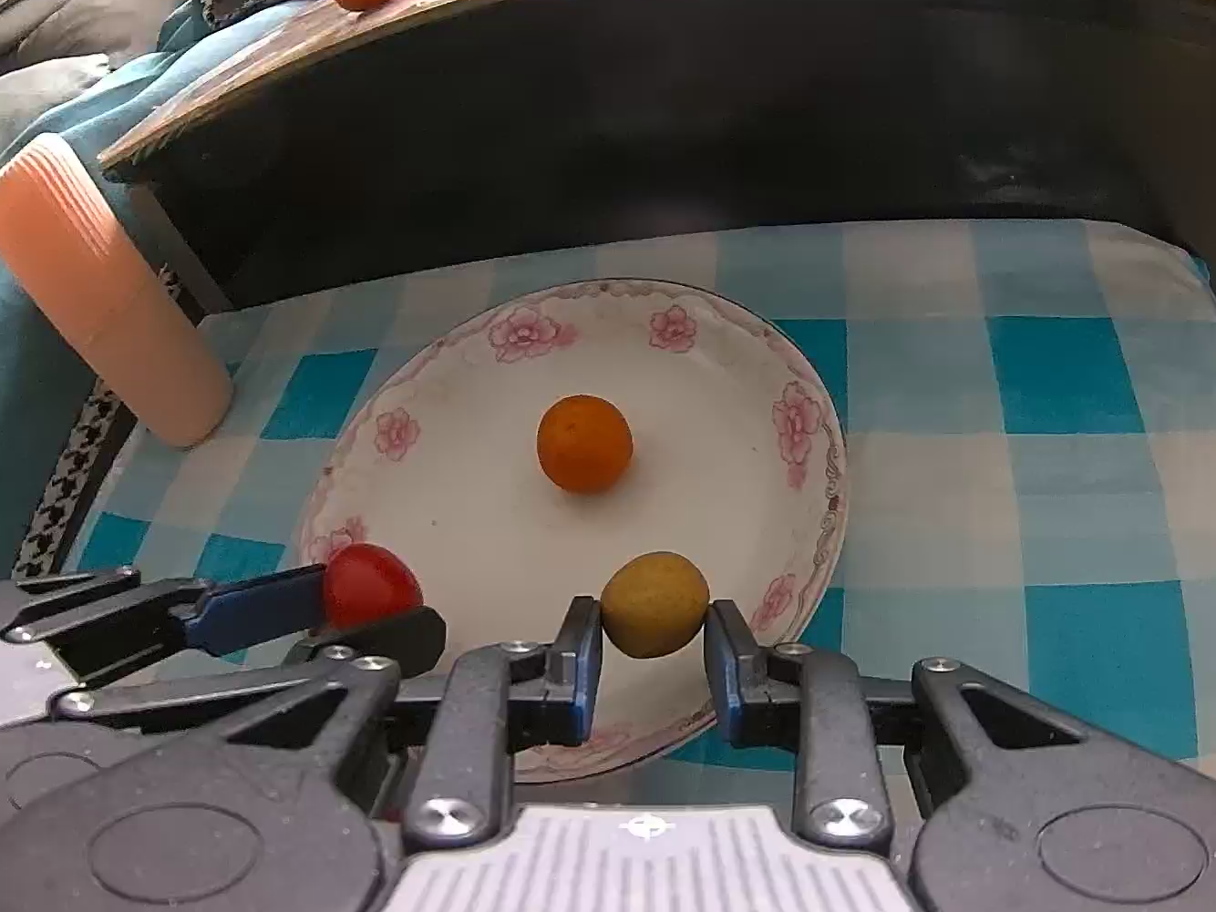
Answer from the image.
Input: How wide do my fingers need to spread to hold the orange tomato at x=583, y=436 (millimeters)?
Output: approximately 31 mm
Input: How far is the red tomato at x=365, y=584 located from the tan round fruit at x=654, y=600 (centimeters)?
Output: approximately 9 cm
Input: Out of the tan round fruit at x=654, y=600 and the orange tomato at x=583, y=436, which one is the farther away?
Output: the orange tomato
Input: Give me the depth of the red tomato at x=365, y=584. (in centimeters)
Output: approximately 18 cm
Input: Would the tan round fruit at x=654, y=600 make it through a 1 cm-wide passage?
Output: no
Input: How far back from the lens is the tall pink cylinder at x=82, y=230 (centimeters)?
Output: approximately 22 cm
